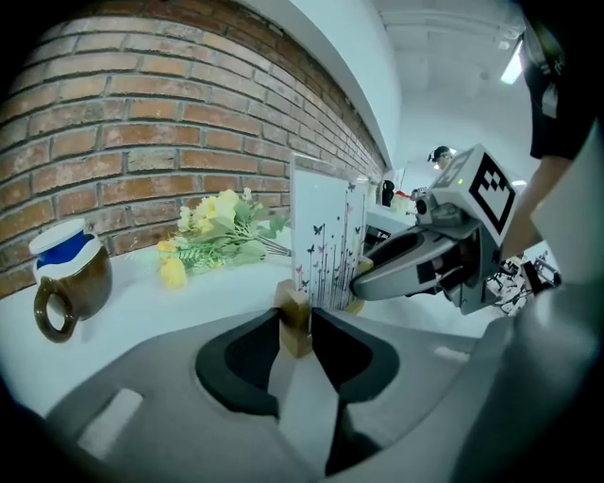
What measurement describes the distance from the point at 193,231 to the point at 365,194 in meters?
0.22

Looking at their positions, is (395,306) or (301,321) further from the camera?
(395,306)

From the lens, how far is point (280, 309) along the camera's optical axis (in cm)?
11.0

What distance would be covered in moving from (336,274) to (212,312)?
127 mm

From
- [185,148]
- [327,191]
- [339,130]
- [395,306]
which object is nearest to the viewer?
[327,191]

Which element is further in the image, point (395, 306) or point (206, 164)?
point (206, 164)

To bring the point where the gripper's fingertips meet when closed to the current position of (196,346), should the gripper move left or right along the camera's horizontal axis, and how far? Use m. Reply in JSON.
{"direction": "left", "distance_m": 0.057}

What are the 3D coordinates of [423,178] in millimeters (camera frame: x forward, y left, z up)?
(2081, -2321, 1154)

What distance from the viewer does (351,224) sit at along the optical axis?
125 mm

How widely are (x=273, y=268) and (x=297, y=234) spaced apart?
4.83 inches

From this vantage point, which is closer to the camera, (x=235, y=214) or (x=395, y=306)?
(x=395, y=306)

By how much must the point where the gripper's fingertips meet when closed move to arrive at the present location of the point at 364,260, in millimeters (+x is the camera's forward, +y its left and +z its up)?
(25, -57, 32)

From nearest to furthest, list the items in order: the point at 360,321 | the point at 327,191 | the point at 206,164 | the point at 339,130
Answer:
1. the point at 360,321
2. the point at 327,191
3. the point at 206,164
4. the point at 339,130

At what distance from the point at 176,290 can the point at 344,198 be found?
20.4cm

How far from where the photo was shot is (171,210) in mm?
273

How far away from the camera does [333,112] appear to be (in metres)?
0.61

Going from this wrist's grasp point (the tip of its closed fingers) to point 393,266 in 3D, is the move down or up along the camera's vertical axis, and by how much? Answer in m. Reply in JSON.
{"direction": "up", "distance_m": 0.031}

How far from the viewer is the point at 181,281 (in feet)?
0.44

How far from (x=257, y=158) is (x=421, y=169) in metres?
3.10

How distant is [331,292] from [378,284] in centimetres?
4.2

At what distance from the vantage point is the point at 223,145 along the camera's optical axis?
0.32m

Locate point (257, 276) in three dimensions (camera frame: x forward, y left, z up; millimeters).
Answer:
(183, 58, -50)

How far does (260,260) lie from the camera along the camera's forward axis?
21.8cm

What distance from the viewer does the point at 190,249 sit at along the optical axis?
0.15 metres

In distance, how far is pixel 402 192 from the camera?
120.8cm

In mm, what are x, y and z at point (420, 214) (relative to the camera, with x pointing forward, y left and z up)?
(142, -146, 30)

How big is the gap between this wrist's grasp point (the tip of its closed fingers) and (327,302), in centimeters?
2.2
